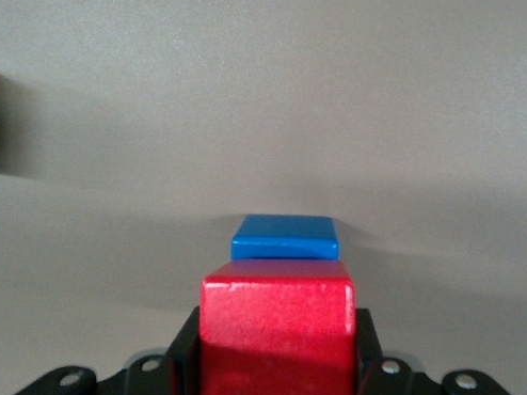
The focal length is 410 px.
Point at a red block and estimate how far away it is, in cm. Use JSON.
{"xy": [277, 317], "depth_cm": 13.3}
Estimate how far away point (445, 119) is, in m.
0.229
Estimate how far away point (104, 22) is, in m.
0.221
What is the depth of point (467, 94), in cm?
22.7
